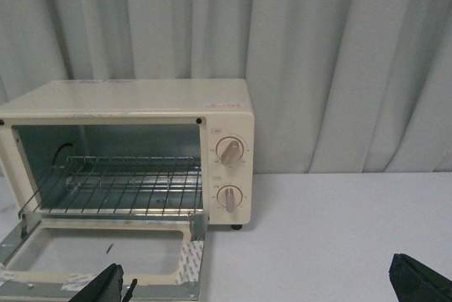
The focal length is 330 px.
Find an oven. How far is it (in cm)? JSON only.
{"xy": [121, 168], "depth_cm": 61.8}
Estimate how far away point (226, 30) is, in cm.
54.3
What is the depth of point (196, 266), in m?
0.411
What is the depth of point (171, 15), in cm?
52.7
